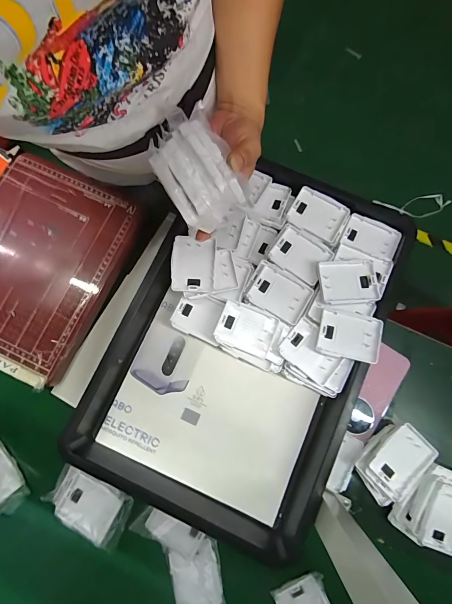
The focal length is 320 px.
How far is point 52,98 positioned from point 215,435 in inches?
18.76

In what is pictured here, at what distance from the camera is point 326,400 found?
52.4 centimetres

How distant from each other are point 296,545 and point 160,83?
23.46 inches

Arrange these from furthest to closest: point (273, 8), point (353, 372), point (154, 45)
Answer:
point (353, 372)
point (273, 8)
point (154, 45)

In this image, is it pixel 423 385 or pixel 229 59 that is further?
pixel 423 385

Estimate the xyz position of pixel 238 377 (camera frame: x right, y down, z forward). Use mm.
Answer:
(22, 128, 546)

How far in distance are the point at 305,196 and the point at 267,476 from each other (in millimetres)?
459

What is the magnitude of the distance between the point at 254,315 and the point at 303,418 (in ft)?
0.632

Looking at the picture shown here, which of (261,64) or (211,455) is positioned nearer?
(261,64)

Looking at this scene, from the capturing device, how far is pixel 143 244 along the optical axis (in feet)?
1.947

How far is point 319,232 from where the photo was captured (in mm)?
537

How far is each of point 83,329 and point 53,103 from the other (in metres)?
0.373

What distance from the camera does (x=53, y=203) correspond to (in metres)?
0.556

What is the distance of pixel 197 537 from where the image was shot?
497mm

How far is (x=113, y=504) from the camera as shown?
0.496 metres

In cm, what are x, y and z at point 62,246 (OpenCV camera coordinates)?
(-27.4, -9.2, 54.1)

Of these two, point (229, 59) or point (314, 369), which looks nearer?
point (229, 59)

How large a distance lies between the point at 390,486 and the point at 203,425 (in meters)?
0.288

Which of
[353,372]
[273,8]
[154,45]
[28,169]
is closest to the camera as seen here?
[154,45]

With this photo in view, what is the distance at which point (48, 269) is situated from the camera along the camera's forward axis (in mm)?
533

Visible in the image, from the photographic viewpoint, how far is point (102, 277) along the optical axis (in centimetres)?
53.7

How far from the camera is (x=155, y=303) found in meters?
0.561

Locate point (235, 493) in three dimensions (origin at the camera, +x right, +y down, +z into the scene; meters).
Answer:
(0.015, 0.297, 0.501)
